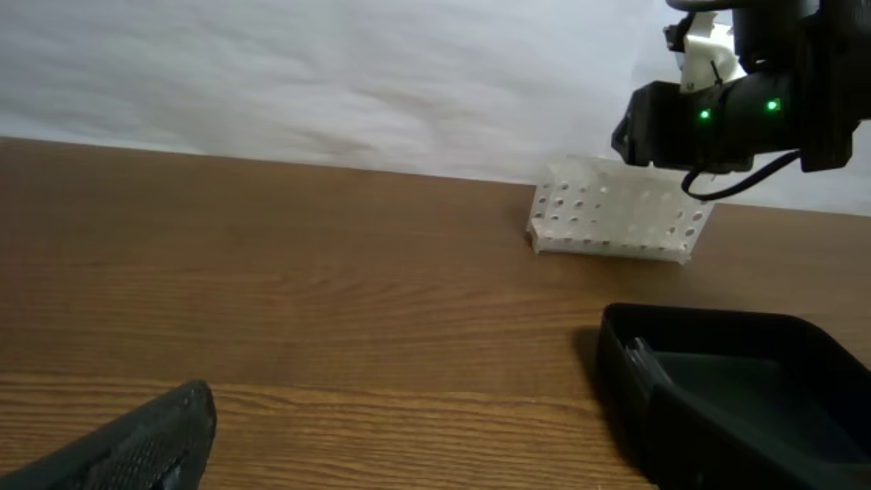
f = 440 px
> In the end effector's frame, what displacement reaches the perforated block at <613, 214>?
right 7.3 in, down 4.0 in, forward 14.4 in
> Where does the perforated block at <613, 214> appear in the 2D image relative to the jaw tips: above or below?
above
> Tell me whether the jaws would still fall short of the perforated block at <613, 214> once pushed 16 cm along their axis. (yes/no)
yes
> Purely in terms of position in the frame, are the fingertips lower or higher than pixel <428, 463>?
higher
